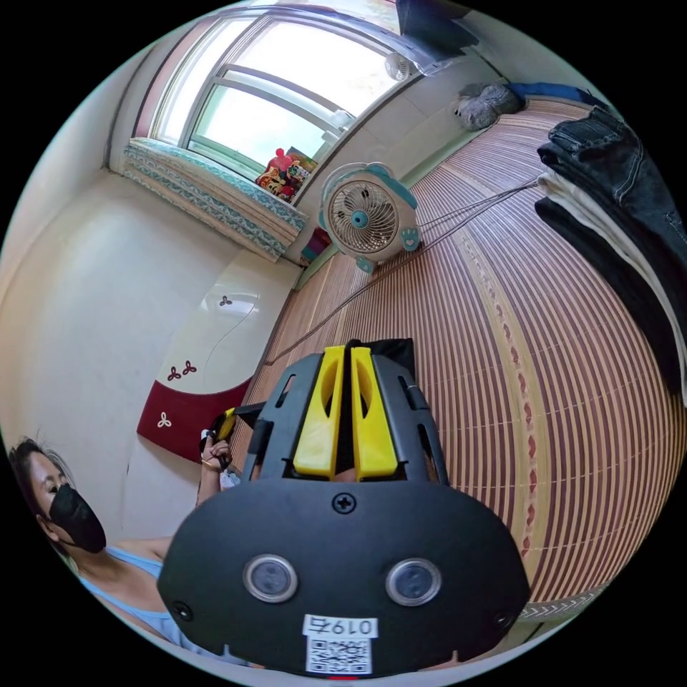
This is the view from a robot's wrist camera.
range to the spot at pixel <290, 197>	200 centimeters.
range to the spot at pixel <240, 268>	228 centimeters.
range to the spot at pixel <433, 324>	53 centimeters.
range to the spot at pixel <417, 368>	51 centimeters.
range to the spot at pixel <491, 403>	32 centimeters.
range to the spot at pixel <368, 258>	92 centimeters.
